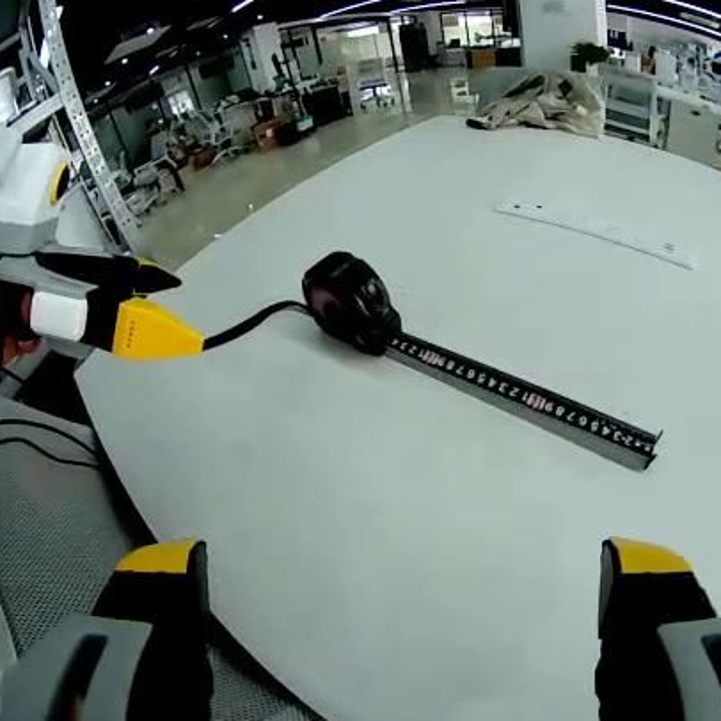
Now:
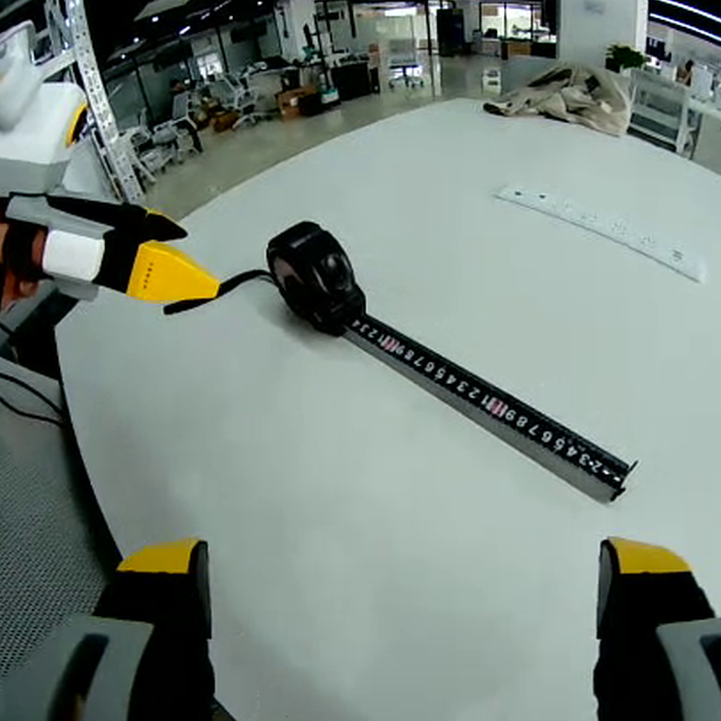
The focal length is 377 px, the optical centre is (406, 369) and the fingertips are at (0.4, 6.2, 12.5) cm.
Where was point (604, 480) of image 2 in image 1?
[637, 451]
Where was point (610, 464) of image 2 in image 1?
[639, 437]
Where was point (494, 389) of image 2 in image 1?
[531, 386]
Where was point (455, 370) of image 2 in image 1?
[494, 373]
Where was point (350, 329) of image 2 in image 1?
[391, 347]
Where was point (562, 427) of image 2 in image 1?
[594, 410]
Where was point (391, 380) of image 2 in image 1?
[437, 390]
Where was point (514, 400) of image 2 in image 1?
[550, 393]
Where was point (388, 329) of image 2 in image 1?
[426, 344]
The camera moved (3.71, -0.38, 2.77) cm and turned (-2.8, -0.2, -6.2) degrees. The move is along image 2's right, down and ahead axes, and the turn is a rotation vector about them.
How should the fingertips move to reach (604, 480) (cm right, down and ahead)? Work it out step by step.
Match in image 1: (637, 451)
Lens distortion: too large to triangulate
Depth by eye ~ 20.8 cm
Right of the camera ~ 12.6 cm
Down from the camera ~ 7.0 cm
Offset = (right, down, depth) - fingertips = (12.6, 7.0, 20.8) - (0.4, 6.2, 12.5) = (12.2, 0.8, 8.3) cm
Between the fingers? no
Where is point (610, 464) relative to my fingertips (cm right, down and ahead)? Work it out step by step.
Match in image 1: (639, 437)
Lens distortion: too large to triangulate
Depth by eye ~ 21.2 cm
Right of the camera ~ 13.1 cm
Down from the camera ~ 6.1 cm
Offset = (right, down, depth) - fingertips = (13.1, 6.1, 21.2) - (0.4, 6.2, 12.5) = (12.7, -0.1, 8.7) cm
Between the fingers? no
